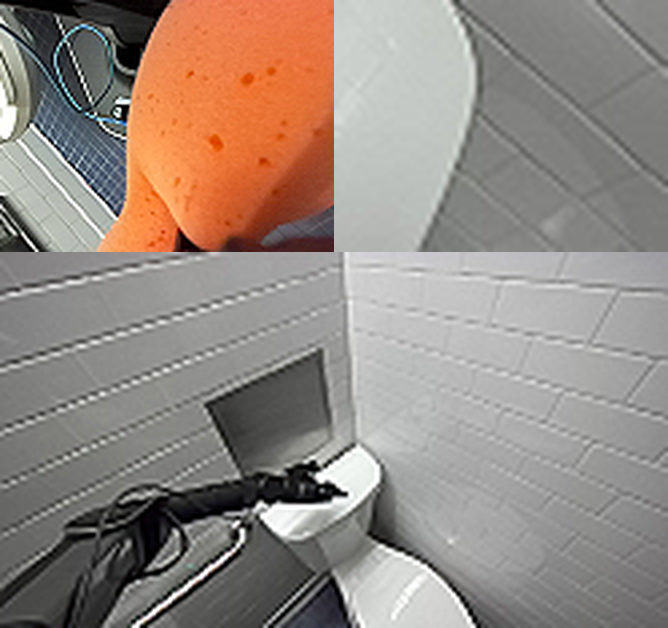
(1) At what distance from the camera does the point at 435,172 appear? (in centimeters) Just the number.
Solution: 28.2
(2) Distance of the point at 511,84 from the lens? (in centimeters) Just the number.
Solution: 46.0
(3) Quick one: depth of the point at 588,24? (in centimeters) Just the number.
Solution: 40.8
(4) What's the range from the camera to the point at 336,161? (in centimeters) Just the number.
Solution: 24.4
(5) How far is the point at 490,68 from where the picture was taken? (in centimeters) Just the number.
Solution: 45.7
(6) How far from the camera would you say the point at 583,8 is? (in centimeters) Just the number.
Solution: 40.2
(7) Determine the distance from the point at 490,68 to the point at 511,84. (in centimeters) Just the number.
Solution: 2.5
